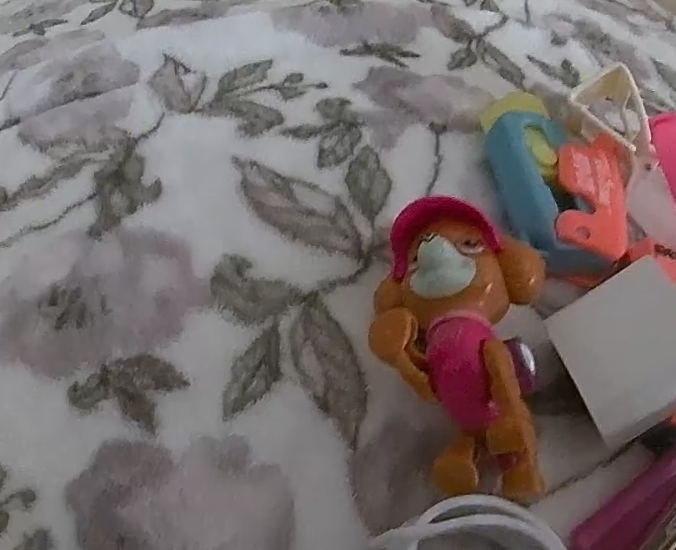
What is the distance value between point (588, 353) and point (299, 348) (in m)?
0.082

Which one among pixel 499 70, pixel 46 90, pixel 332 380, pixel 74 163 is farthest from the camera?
pixel 499 70

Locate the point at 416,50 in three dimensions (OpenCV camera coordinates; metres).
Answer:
(0.041, -0.115, 0.240)

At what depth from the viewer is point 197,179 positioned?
0.179 m

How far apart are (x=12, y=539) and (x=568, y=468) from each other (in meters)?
0.164

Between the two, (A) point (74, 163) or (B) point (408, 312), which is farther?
(A) point (74, 163)

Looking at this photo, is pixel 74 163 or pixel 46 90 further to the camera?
pixel 46 90

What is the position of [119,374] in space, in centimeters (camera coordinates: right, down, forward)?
(-6.3, 2.7, 13.7)

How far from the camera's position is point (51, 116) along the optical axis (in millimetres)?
200

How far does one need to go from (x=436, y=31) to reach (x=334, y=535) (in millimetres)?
236

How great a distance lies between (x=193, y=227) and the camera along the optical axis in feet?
0.547

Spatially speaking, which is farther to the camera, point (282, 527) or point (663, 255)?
point (663, 255)

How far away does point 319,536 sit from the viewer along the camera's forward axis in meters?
0.118

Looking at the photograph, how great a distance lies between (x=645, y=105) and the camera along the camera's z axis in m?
0.246

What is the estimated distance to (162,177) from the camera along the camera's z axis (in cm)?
17.9

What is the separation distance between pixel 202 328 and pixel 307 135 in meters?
0.090

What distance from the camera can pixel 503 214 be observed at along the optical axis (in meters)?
0.182

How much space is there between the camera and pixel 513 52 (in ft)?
0.820

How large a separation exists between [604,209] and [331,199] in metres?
0.096

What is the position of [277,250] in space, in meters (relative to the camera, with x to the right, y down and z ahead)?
(-0.019, -0.008, 0.164)

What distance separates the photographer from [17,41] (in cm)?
24.8

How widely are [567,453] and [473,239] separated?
0.068 meters

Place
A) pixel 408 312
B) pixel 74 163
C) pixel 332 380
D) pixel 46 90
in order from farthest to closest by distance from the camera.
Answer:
pixel 46 90
pixel 74 163
pixel 332 380
pixel 408 312
